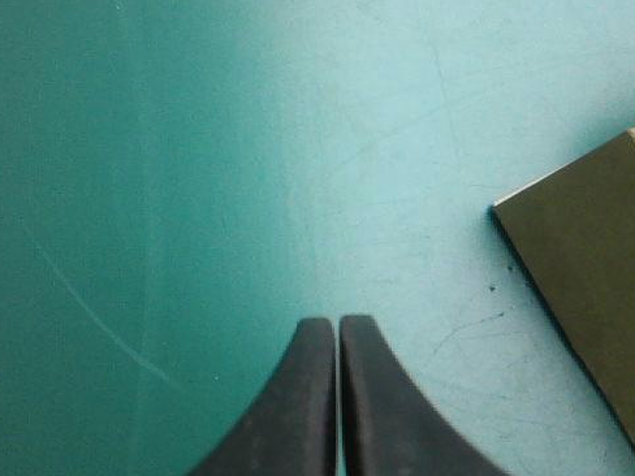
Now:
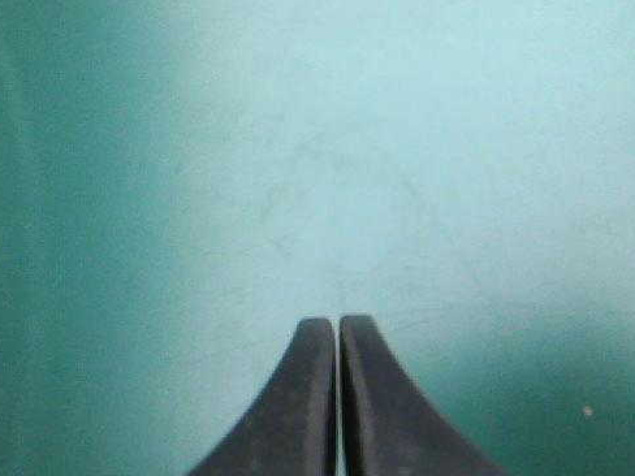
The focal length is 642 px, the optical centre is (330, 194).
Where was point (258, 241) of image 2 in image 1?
[346, 6]
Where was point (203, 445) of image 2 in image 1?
[312, 199]
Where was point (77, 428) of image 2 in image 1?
[196, 188]
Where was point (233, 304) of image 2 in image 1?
[327, 71]
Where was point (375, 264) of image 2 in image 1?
[473, 20]
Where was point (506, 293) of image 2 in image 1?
[621, 38]
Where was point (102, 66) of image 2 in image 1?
out of view
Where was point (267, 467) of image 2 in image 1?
on the gripper
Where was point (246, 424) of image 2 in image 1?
on the gripper
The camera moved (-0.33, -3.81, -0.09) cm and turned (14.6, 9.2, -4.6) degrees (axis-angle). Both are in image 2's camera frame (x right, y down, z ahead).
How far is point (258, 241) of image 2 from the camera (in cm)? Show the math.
In image 1: (346, 6)
Lens distortion: small
Without the rotation = (346, 6) rotated by (-14.6, -9.2, 4.6) degrees = (252, 172)
Disparity in y = 172 − 241 = -69 px
Pixels from centre = 172 − 194 = -22 px
Depth = (focal length × move down − pixels from centre × move ahead) ÷ disparity = (642 × (-3.81) − (-22) × (-0.09)) ÷ (-69) = (-2446.02 − 1.98) ÷ (-69) = -2448 ÷ (-69) = 35.5 cm
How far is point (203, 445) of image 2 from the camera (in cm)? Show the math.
In image 1: (312, 199)
Lens distortion: small
Without the rotation = (312, 199) rotated by (-14.6, -9.2, 4.6) degrees = (197, 363)
Disparity in y = 363 − 445 = -82 px
Pixels from centre = 363 − 194 = 169 px
Depth = (focal length × move down − pixels from centre × move ahead) ÷ disparity = (642 × (-3.81) − 169 × (-0.09)) ÷ (-82) = (-2446.02 − (-15.21)) ÷ (-82) = -2430.81 ÷ (-82) = 29.6 cm
